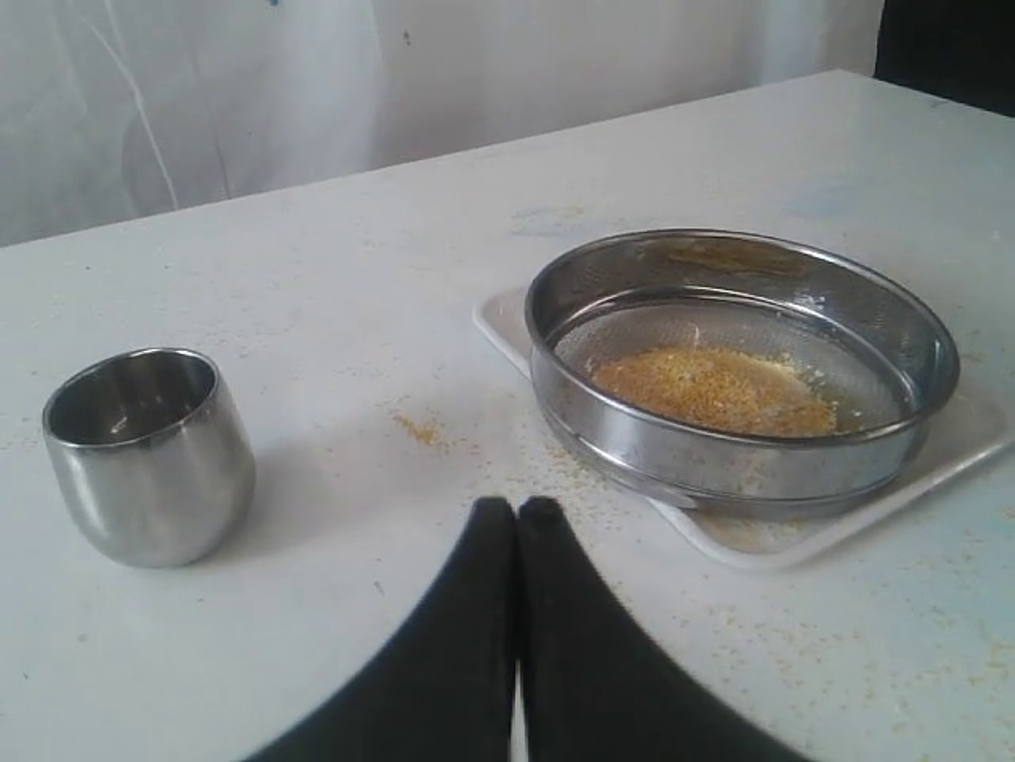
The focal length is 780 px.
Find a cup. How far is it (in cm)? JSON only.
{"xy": [146, 440], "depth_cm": 29.5}
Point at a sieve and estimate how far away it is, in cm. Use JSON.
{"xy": [868, 348], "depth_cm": 41.9}
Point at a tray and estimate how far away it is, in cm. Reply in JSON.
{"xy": [977, 424], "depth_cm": 38.9}
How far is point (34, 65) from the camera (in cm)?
63.1
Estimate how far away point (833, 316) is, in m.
0.449
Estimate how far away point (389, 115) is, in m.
0.761
